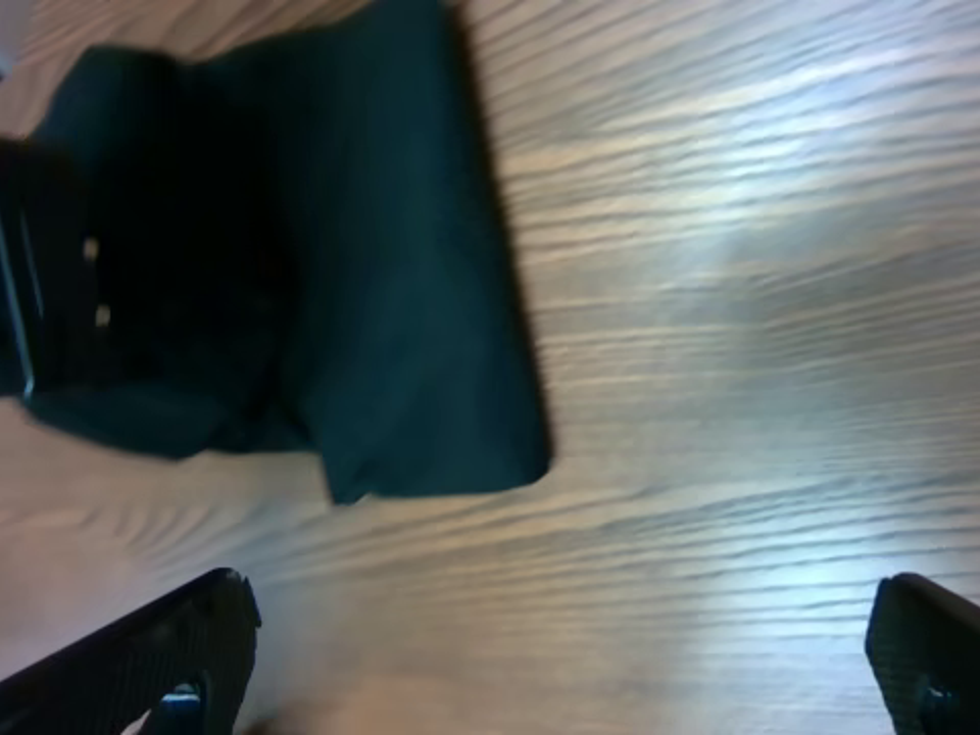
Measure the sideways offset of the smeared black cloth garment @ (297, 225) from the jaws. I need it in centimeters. 13.5 to the left
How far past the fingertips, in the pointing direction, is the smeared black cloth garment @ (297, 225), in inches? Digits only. 10.1
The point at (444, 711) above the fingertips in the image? no
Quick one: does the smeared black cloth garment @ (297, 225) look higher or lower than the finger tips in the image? higher
